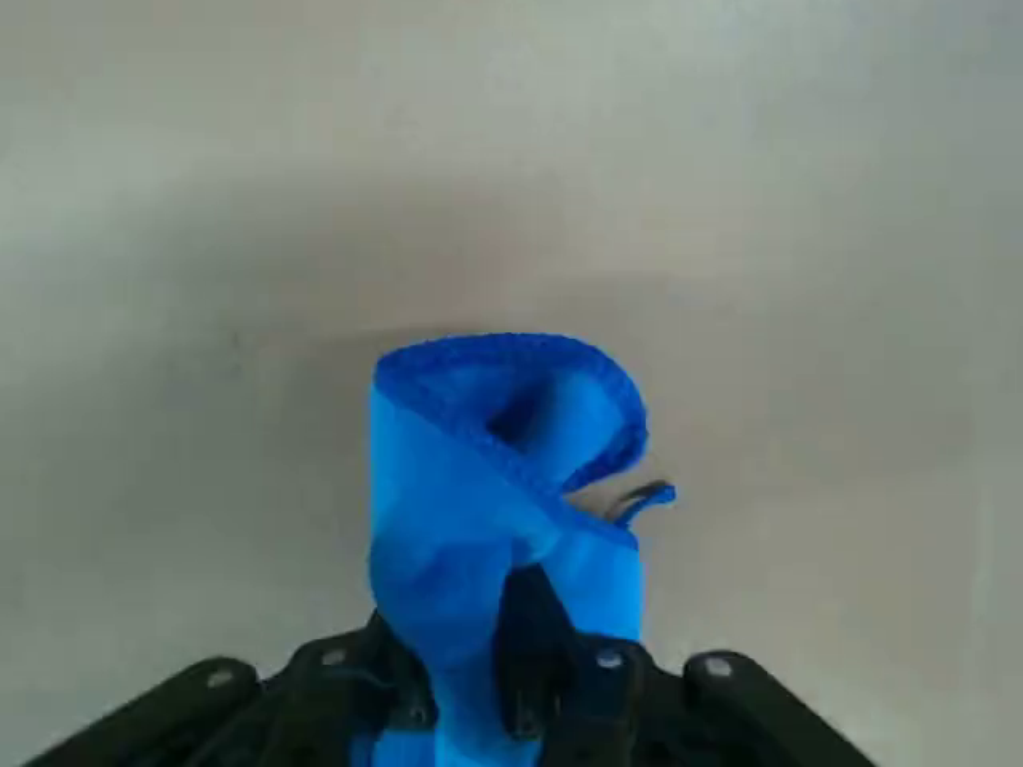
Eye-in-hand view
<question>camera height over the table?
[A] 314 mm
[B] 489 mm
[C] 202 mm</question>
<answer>C</answer>
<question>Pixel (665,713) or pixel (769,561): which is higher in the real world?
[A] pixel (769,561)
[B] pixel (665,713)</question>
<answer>B</answer>
